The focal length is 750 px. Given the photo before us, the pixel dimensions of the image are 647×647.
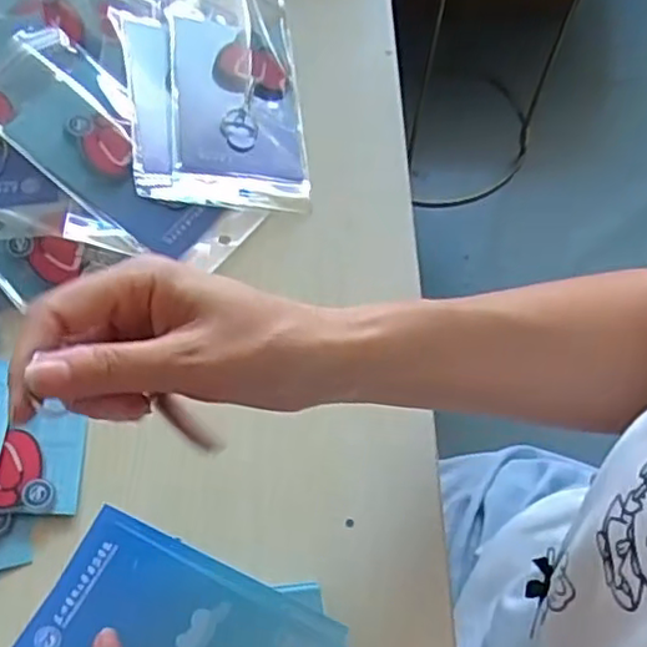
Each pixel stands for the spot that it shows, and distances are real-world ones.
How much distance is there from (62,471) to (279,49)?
0.363m

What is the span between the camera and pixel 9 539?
0.374 meters

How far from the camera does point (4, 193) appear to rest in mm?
458

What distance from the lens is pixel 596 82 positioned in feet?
5.235

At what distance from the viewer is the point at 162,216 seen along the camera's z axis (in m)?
0.469

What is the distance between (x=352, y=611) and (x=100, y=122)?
33.6 centimetres

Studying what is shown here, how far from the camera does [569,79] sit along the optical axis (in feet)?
5.156

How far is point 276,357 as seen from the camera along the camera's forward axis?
291 millimetres

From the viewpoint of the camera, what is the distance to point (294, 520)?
0.387 m

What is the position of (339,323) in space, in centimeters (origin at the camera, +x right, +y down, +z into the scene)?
(0.4, 0.2, 30.7)

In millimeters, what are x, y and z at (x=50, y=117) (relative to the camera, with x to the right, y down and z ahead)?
(-177, -129, 477)

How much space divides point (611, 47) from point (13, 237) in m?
1.410

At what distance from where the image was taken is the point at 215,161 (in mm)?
496

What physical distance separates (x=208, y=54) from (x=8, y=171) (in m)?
0.168

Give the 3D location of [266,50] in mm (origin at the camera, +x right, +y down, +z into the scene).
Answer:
(-49, -200, 590)

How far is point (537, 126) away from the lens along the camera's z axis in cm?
157.4
